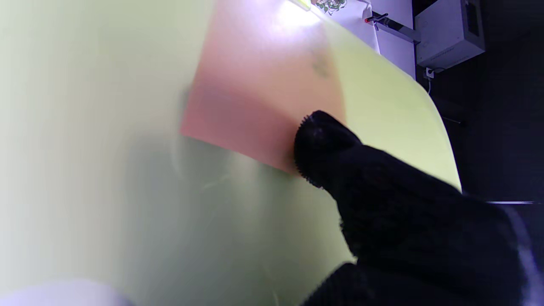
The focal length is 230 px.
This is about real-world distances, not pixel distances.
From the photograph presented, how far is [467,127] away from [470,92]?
12.51 inches

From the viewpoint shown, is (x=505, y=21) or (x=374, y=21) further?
(x=505, y=21)

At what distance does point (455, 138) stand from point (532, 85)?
601 millimetres

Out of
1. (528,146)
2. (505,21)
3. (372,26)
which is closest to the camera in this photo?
(372,26)

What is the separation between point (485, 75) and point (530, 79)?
309 mm

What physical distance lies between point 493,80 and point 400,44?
0.796 m

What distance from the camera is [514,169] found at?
170.0cm

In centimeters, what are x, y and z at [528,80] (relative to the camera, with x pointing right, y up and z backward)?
(196.0, 56.0, -169.1)

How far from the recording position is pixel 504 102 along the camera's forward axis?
1810 mm

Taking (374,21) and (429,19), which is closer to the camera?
(374,21)

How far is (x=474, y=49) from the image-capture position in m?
2.000

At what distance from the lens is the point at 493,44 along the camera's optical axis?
1934 millimetres

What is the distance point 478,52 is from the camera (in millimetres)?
2017

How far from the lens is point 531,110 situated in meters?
1.650

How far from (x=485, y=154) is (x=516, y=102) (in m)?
0.436

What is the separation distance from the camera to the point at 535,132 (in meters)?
1.615

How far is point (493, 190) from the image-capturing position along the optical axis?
1.808m

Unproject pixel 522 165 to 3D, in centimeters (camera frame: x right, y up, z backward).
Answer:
(187.6, -7.4, -166.3)

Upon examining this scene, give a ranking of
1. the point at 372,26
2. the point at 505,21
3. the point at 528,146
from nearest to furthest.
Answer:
the point at 372,26 < the point at 528,146 < the point at 505,21

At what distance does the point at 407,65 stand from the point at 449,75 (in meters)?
0.463

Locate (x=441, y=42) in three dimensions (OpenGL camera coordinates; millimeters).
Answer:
(1566, 1010, -2048)

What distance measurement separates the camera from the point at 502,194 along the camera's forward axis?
5.754ft
